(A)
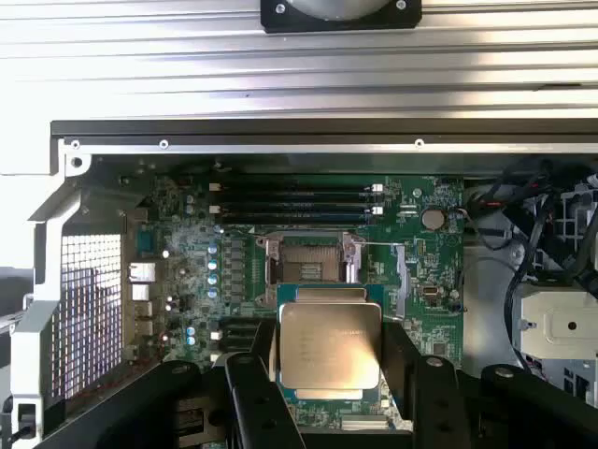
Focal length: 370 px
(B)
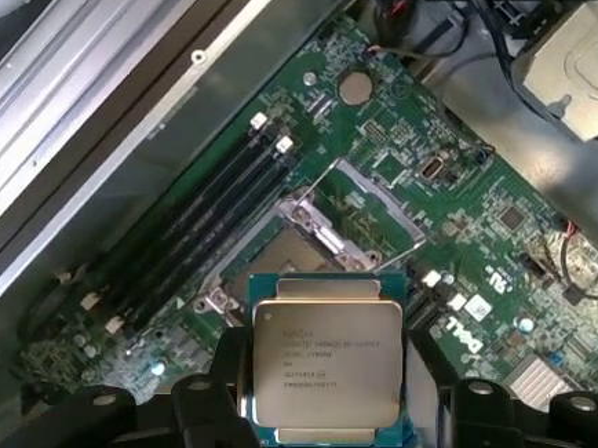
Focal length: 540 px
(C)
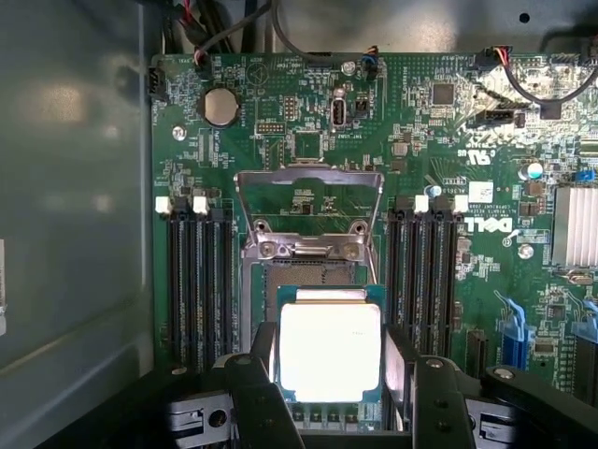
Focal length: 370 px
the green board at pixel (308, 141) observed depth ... 0.20 meters.
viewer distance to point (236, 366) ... 0.10 meters.
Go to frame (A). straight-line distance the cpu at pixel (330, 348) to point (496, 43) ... 0.37 meters.
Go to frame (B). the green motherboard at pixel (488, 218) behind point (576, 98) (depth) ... 0.09 meters.
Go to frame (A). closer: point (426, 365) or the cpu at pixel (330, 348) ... Point (426, 365).
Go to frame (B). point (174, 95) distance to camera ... 0.18 meters.
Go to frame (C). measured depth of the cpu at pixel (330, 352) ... 0.14 meters.
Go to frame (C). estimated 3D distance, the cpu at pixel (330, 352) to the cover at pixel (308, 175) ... 0.07 meters.
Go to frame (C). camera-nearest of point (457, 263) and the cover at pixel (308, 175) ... The cover at pixel (308, 175).
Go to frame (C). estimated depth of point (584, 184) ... 0.20 meters.
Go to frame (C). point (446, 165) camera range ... 0.20 meters.
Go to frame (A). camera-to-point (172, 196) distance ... 0.35 meters.
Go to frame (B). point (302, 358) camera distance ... 0.14 meters.
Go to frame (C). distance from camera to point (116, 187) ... 0.18 meters.
